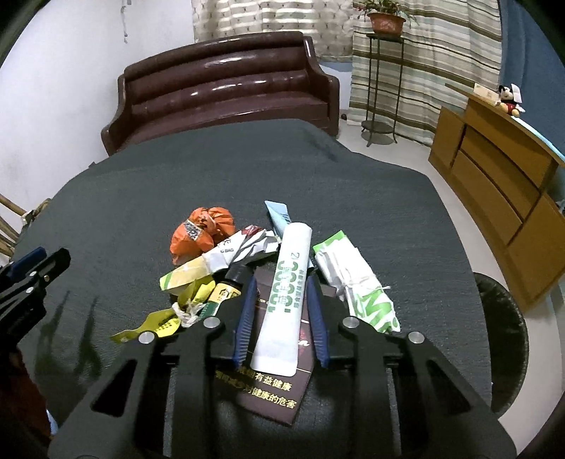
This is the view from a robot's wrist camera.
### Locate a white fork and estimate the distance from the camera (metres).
Not in frame.

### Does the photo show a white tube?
Yes.

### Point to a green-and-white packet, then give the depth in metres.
x=356, y=282, 0.127 metres

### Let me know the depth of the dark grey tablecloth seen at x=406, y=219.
0.194 metres.

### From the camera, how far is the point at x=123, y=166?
0.356 metres.

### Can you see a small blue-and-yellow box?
No.

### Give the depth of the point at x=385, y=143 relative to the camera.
1.571 metres.

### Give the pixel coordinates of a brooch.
No brooch in view.

